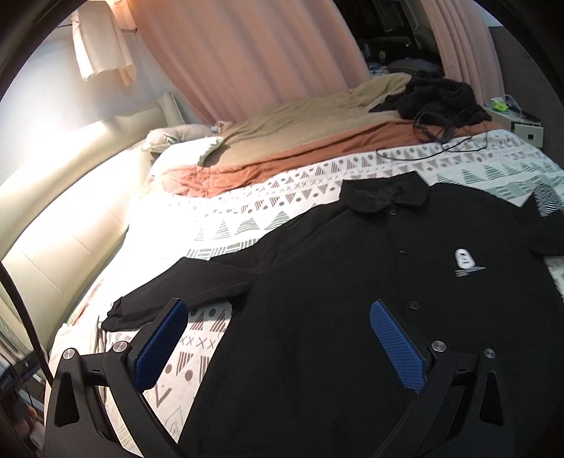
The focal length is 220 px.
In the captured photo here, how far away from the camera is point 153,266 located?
1.600 feet

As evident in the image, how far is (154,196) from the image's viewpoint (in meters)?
0.780

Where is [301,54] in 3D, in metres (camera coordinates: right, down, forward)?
(0.129, -1.138, 1.017)

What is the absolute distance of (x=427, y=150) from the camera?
0.486m

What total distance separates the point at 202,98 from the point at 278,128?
0.762 m

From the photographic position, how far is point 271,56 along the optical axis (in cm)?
105.8

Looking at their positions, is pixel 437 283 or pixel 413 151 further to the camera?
pixel 413 151

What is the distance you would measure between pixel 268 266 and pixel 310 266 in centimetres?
7.0

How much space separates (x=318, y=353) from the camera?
0.672ft

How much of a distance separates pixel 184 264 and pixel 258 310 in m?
0.213

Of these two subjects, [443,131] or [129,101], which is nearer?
[443,131]

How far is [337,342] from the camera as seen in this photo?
20.8 centimetres

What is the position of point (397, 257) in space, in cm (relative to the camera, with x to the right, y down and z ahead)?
(15.1, 2.3, 26.2)

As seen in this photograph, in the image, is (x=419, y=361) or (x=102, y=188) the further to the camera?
(x=102, y=188)

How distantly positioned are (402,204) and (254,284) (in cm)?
27.4

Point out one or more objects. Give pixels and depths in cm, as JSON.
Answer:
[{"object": "black long-sleeved button shirt", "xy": [353, 282], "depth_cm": 26.2}, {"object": "tan blanket", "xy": [300, 123], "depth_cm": 99.1}, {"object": "patterned bedspread", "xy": [247, 218], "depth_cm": 51.9}, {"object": "orange quilt", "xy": [282, 159], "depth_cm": 75.5}]

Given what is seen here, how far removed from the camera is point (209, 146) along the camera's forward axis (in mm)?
941

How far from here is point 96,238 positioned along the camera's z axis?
76.0 centimetres
